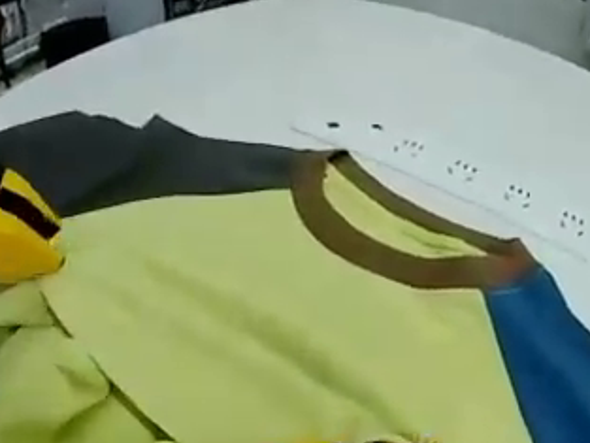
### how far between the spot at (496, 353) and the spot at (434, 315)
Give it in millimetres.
32mm

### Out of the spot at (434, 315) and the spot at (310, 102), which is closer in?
The spot at (434, 315)

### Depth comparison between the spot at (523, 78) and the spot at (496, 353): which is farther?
The spot at (523, 78)

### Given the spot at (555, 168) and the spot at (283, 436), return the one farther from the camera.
The spot at (555, 168)

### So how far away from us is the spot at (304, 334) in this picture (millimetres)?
148mm

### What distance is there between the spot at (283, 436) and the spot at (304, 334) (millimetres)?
43mm

